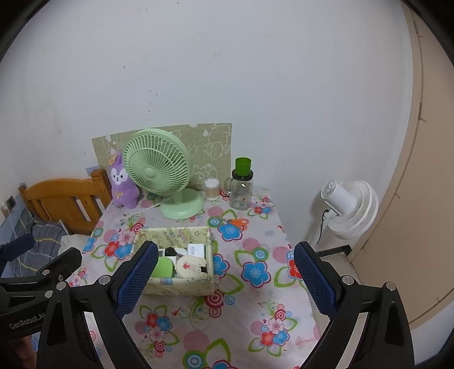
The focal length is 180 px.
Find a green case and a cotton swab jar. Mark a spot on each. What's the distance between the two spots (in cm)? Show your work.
Green case: at (162, 268), depth ≈ 37.8 cm
Cotton swab jar: at (212, 189), depth ≈ 66.1 cm
Offset in the image plane ≈ 22.2 cm
Depth offset = 66.1 - 37.8 = 28.3 cm
Total distance = √(offset in the image plane² + depth offset²) = √(22.2² + 28.3²) = 36.0 cm
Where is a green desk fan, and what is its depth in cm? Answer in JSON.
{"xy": [159, 167], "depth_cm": 43.6}
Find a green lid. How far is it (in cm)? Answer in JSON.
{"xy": [243, 167], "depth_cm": 55.3}
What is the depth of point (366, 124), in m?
0.60
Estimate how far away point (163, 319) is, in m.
0.32
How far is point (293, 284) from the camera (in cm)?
39.7
